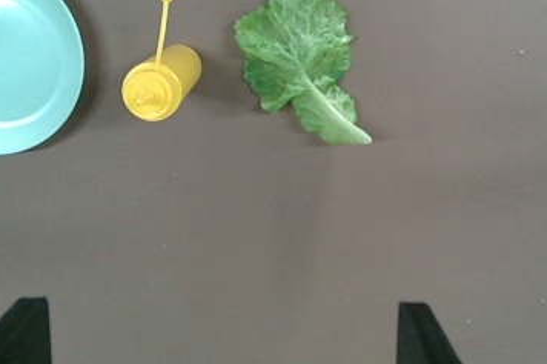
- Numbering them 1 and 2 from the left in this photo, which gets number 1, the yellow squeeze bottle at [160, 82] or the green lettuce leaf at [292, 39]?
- the yellow squeeze bottle
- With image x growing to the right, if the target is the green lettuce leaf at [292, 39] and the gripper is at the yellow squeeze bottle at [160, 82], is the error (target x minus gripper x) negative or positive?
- positive
